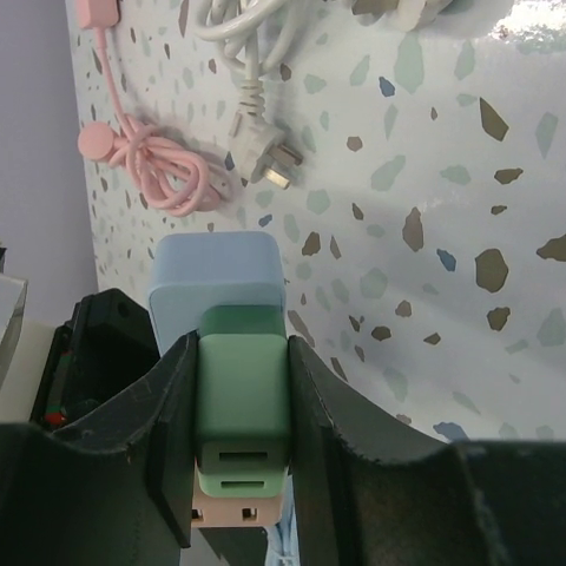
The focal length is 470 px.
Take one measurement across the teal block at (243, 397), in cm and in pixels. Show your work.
Actual size ~ 4.6 cm
Edge pixels: (243, 334), (243, 497)
Size in the image = 497 - 334 = 163 px
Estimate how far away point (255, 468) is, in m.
0.122
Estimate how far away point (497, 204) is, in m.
0.186
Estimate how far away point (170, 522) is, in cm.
8.6
